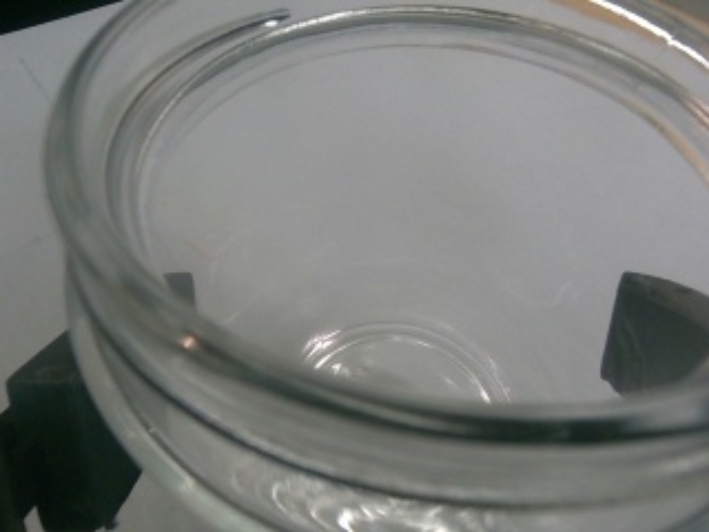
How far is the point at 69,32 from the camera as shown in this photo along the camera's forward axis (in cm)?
37.2

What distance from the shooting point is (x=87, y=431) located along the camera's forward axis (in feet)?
0.202

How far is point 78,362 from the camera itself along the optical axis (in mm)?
63

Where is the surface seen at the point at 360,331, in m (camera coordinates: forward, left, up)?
(0.207, -0.002, -0.028)

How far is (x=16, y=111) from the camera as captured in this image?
1.014 feet

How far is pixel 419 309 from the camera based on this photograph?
8.44 inches

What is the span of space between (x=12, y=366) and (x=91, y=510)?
0.174 metres

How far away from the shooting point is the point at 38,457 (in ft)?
0.194

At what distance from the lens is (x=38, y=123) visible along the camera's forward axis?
0.302 meters

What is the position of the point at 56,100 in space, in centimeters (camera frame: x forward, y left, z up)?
(31.3, 19.4, 10.8)

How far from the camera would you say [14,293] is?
0.722 feet

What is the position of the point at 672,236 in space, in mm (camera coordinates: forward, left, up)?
(244, -163, 15)

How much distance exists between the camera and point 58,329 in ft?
0.681
